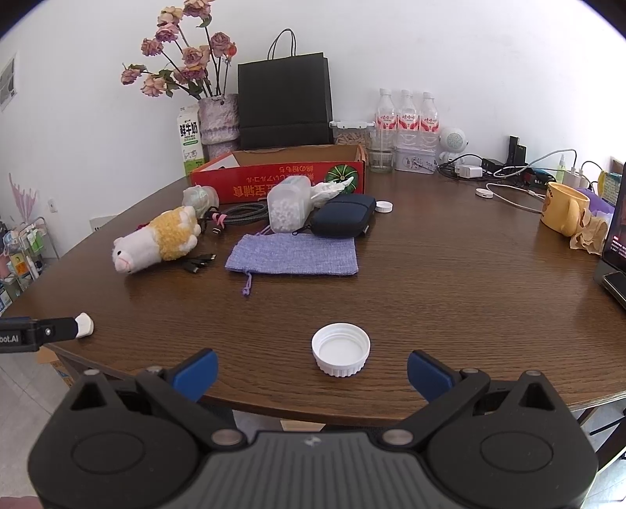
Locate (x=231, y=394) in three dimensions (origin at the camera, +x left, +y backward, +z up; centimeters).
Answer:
(5.8, -19.0, -7.9)

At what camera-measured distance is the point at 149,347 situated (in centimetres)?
22.9

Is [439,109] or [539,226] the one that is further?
[439,109]

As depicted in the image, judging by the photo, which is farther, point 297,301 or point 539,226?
point 539,226

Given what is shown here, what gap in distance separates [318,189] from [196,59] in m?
0.56

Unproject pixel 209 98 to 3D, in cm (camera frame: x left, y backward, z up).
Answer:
(29.8, -67.4, 52.7)

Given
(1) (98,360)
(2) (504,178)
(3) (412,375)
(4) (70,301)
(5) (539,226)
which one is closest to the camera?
(3) (412,375)

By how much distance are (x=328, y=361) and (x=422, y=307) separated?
11.5 cm

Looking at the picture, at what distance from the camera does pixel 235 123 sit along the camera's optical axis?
74.5 centimetres

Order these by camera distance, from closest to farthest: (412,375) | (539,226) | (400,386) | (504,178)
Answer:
(412,375), (400,386), (539,226), (504,178)

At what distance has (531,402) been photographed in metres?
0.07

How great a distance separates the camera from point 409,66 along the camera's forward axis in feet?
2.08

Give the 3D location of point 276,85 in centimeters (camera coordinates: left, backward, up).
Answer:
(10.0, -65.0, 53.2)

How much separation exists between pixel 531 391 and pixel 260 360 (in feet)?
0.61

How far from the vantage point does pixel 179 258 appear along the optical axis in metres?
0.36

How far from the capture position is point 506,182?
63.7 centimetres

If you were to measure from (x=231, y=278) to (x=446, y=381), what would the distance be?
0.865 ft

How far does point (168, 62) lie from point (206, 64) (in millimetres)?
325

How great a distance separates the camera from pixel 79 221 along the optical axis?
1178 mm

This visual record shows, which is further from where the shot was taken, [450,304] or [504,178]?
[504,178]

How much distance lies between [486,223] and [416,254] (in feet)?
0.61

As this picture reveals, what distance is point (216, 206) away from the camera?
0.47 m

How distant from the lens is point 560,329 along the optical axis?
0.21 meters
